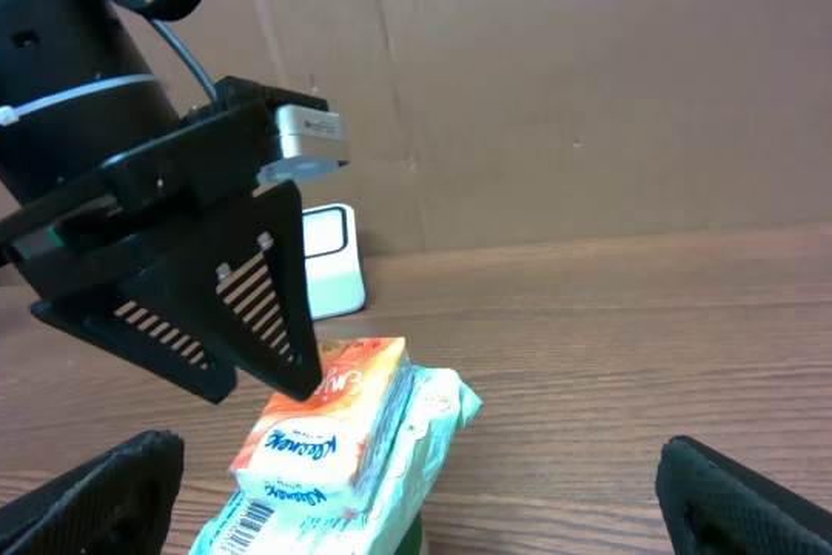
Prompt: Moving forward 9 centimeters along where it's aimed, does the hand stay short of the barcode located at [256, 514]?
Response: no

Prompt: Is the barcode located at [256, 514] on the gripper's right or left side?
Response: left

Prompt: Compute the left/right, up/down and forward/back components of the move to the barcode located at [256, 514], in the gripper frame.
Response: 6.2 centimeters left, then 8.8 centimeters down, then 6.0 centimeters forward

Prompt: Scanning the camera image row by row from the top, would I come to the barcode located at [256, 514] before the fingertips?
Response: no

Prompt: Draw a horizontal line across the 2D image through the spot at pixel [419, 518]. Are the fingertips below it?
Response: no

